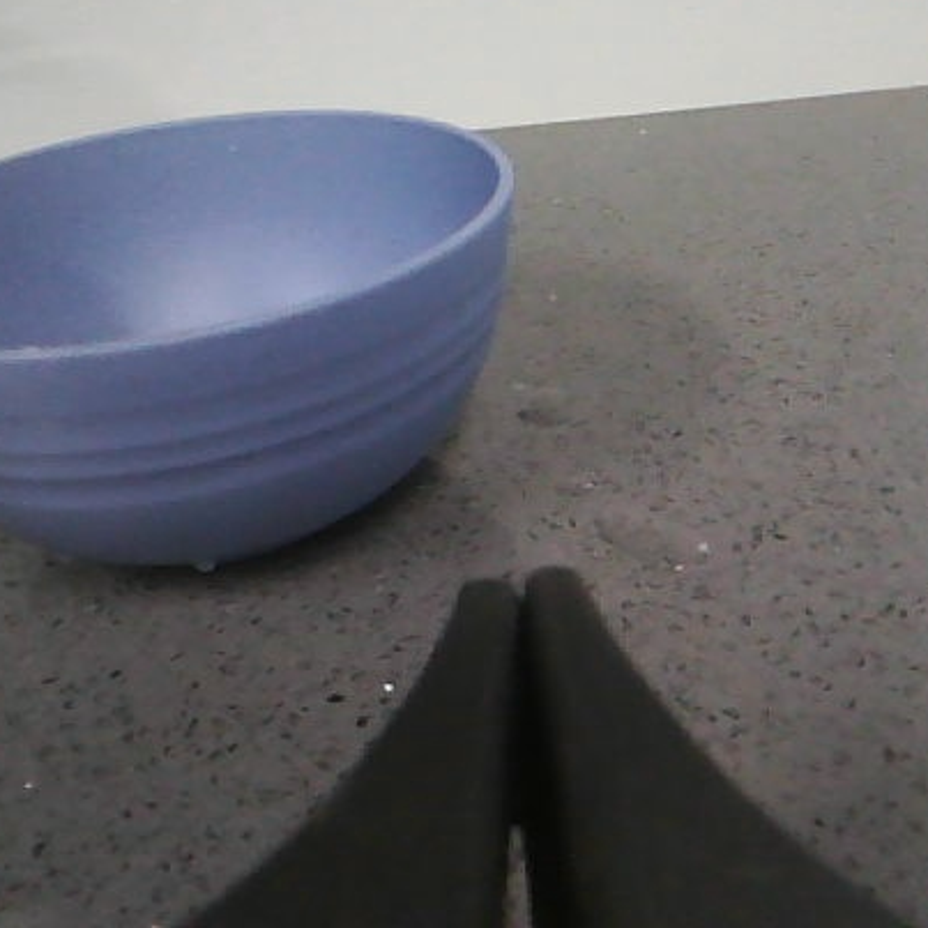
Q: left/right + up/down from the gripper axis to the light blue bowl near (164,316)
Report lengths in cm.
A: left by 10.0 and down by 3.1
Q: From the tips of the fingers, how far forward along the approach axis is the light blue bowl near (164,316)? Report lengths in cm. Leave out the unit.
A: 20.2
